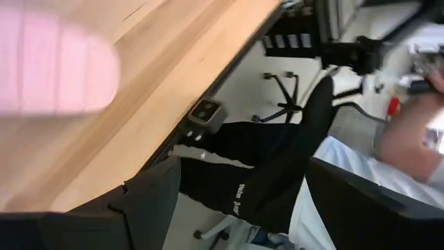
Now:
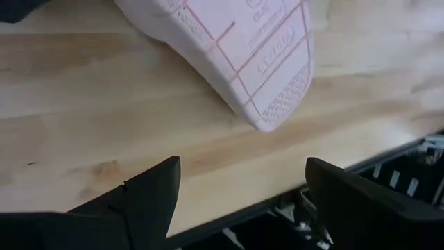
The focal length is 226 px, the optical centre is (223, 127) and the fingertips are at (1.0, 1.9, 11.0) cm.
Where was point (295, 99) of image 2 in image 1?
[108, 69]
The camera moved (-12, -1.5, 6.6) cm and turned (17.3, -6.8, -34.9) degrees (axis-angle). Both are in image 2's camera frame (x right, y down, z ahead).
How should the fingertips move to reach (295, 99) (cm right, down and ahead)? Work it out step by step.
In image 1: (108, 69)
Lens distortion: small
With the camera's turn undone = (108, 69) rotated by (-17.3, 6.8, 34.9) degrees = (173, 94)
Parallax in x = 173 - 295 = -122 px
Pixels from centre = 173 - 223 = -50 px
Depth = (focal length * move right - pixels from centre * move ahead) / parallax = (226 * (-12) - (-50) * 6.6) / (-122) = (-2712 - (-330)) / (-122) = -2382 / (-122) = 19.5 cm
Right of the camera = (x - centre x) * depth / focal length = (295 - 223) * 19.5 / 226 = 6.2 cm
Down from the camera = (y - centre y) * depth / focal length = (99 - 127) * 19.5 / 226 = -2.4 cm
From the fingertips = (right, down, depth) - fingertips = (6.2, -2.4, 19.5) - (1.0, 1.9, 11.0) = (5.2, -4.3, 8.5) cm
Between the fingers? no
